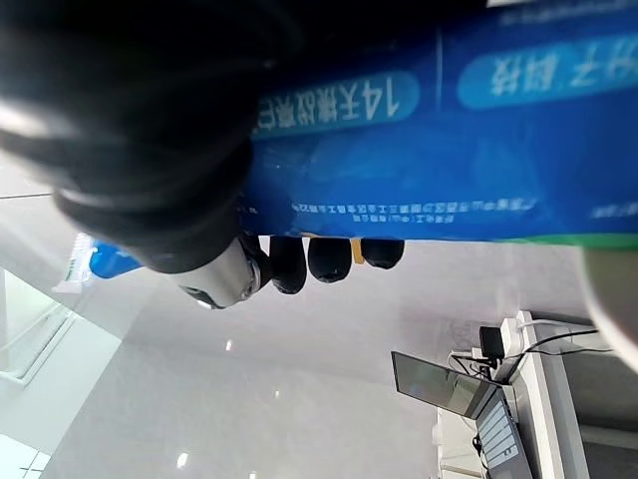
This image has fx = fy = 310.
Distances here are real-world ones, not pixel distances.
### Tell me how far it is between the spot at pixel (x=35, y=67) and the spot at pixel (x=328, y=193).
6.4 cm

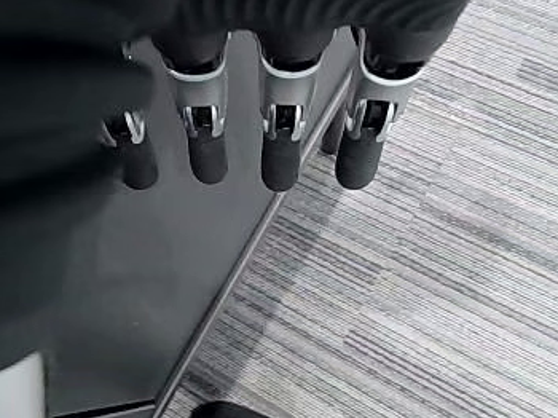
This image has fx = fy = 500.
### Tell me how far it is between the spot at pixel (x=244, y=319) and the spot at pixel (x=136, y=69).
54.9 cm

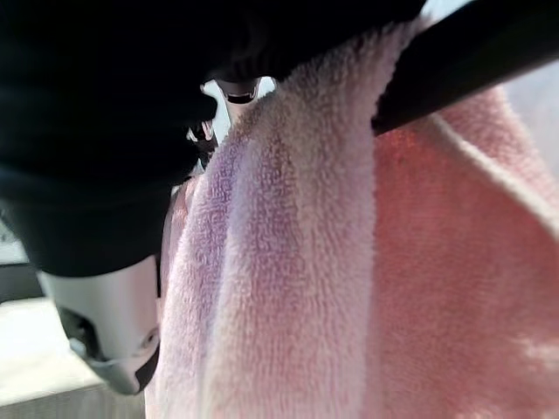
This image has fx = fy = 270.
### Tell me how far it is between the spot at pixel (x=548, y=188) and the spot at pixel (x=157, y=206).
14.0 cm

